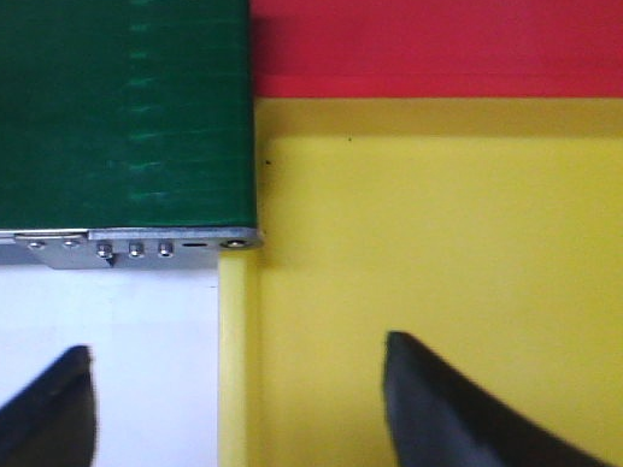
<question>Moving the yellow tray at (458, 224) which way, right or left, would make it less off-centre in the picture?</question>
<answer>left</answer>
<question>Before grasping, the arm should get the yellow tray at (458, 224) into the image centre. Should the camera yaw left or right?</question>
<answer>right</answer>
